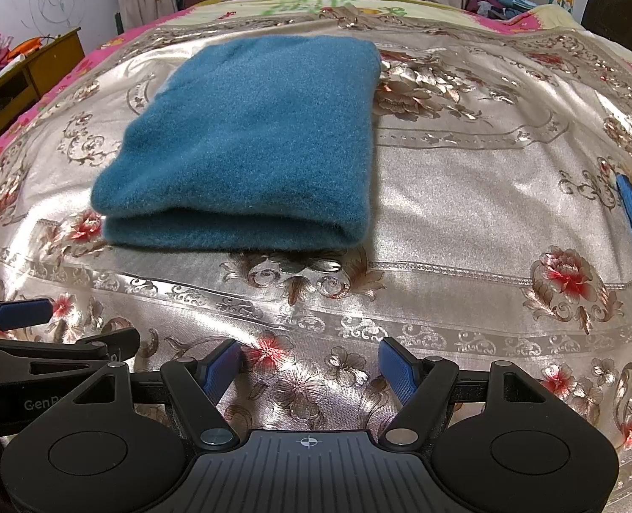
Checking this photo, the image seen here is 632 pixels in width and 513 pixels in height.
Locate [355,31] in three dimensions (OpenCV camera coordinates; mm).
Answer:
(90, -500, 566)

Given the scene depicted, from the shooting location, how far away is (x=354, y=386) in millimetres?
147

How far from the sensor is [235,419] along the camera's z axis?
0.141m

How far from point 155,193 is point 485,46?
73.7 cm

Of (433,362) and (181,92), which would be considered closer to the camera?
(433,362)

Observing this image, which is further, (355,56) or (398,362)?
(355,56)

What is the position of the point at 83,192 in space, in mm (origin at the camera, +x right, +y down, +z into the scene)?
(-246, -71, 265)

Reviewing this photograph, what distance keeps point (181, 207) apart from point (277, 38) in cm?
24.0

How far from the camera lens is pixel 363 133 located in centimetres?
20.4

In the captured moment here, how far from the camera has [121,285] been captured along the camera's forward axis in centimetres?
19.4

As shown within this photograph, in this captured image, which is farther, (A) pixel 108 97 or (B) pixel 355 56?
(A) pixel 108 97

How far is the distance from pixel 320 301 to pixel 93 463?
0.153 metres

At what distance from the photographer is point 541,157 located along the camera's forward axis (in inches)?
10.44

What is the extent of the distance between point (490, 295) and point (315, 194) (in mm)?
132

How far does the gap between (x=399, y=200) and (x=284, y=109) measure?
0.368 ft

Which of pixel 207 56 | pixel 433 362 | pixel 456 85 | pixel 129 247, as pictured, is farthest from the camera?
pixel 456 85

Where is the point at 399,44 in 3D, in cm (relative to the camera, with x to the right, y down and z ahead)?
(16.4, -41.2, 49.8)

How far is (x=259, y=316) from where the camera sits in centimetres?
17.5

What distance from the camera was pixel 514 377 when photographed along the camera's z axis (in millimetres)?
73

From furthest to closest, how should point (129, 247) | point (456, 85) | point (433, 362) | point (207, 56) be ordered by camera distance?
1. point (456, 85)
2. point (207, 56)
3. point (129, 247)
4. point (433, 362)

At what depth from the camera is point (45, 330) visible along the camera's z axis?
0.570ft

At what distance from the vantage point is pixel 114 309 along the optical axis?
184mm

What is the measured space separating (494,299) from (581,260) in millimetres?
103
